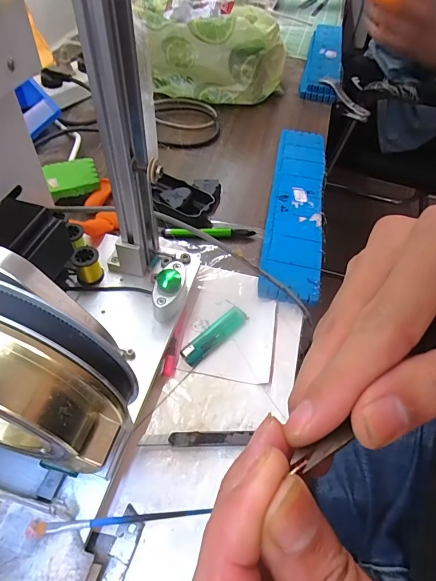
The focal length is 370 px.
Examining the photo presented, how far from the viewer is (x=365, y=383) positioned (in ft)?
0.362

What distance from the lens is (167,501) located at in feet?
0.940

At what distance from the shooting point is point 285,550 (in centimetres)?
8.9

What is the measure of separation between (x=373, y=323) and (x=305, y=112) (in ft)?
2.363

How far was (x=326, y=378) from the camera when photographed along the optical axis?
114mm

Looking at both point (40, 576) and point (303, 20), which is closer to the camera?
point (40, 576)

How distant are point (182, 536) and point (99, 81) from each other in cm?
32.4

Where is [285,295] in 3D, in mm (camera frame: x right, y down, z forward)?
(73, 5, 404)

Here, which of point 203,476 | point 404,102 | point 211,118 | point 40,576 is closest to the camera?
point 40,576

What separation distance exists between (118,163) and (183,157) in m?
0.296

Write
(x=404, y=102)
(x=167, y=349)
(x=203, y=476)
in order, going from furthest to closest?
1. (x=404, y=102)
2. (x=167, y=349)
3. (x=203, y=476)

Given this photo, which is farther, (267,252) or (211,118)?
(211,118)

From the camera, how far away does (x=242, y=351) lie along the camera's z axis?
1.217ft

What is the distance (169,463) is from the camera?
303mm

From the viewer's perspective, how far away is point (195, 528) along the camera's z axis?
27.3 centimetres

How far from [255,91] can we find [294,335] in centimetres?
50.2

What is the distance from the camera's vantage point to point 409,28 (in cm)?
57.9

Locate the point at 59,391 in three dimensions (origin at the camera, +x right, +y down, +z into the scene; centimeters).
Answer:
(-6.6, 4.2, 15.6)

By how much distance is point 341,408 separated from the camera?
0.109 metres

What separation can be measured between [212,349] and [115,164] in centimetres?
19.0

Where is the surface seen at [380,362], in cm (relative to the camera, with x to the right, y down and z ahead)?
(4.8, 2.2, 11.2)

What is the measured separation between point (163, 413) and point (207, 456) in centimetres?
5.3

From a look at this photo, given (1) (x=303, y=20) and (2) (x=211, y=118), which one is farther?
(1) (x=303, y=20)
